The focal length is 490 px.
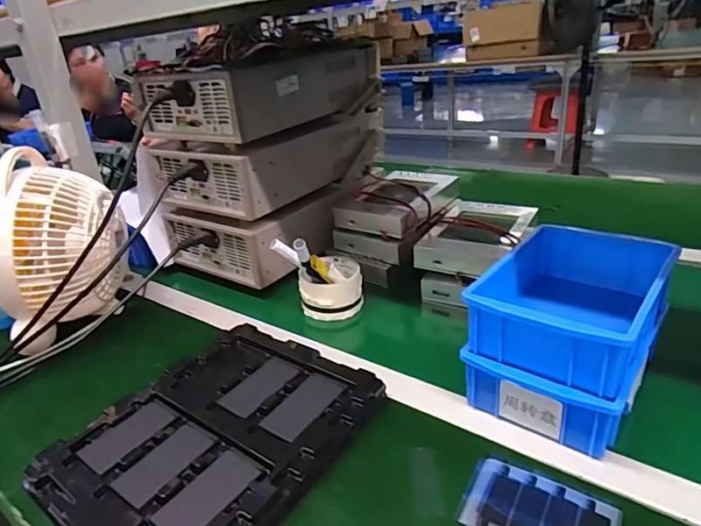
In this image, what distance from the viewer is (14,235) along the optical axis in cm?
56.3

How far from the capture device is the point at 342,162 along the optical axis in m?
0.818

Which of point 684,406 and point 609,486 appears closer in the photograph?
point 609,486

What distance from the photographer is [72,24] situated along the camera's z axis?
2.163ft

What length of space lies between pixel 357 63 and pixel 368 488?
2.142 feet

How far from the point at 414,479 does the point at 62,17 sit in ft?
2.394

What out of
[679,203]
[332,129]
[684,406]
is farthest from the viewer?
[679,203]

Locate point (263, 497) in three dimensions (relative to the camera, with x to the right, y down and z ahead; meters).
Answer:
(-0.070, 0.185, 0.385)

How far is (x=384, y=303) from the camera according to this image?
74.2 centimetres

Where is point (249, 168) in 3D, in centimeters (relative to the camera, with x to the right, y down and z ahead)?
(-13.7, -12.7, 65.2)

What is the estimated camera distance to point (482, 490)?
40.6cm

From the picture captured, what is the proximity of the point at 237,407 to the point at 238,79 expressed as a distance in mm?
397

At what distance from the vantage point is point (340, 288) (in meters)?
0.652

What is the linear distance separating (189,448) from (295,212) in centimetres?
40.4

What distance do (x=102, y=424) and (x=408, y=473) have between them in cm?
29.8

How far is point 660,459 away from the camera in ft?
2.022

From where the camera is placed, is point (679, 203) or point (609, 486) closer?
point (609, 486)

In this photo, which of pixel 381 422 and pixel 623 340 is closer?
pixel 623 340

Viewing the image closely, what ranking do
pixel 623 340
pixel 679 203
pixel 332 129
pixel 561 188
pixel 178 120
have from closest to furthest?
pixel 623 340 → pixel 178 120 → pixel 332 129 → pixel 679 203 → pixel 561 188

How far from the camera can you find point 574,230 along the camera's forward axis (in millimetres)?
566

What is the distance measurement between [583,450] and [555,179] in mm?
775

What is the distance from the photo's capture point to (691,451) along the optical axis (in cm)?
60.4

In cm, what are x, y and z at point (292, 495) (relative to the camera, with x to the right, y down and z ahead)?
(-4.9, 19.1, 40.2)
